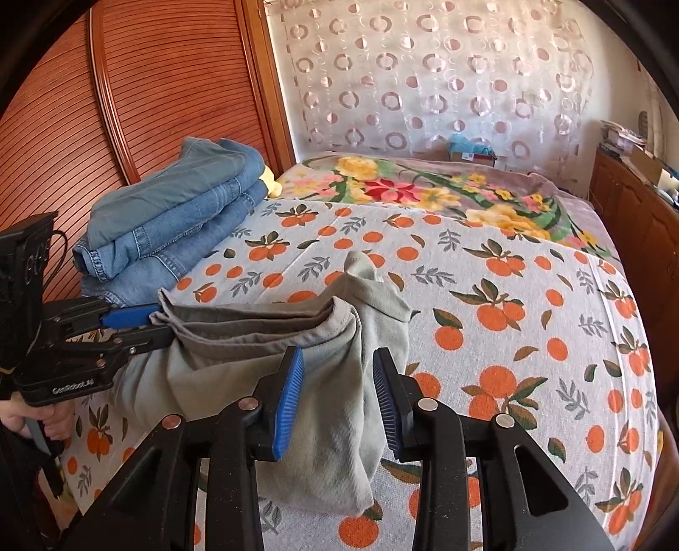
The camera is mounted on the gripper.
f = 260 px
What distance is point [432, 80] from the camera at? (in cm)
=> approximately 125.7 centimetres
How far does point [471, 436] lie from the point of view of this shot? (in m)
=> approximately 0.064 metres
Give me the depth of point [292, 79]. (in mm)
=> approximately 1570 millimetres
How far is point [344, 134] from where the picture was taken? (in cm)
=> approximately 181.3 centimetres
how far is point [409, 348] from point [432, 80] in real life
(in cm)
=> approximately 189.9 centimetres
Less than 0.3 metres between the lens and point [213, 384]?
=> yes
